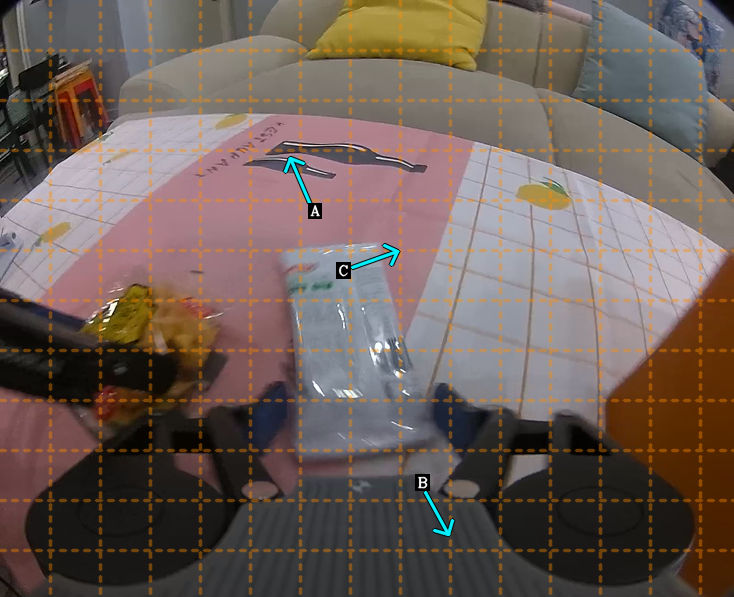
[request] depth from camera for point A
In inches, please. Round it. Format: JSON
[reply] {"result_in": 13}
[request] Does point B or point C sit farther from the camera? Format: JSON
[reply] {"result": "point C"}
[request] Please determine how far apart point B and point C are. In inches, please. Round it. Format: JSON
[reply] {"result_in": 8}
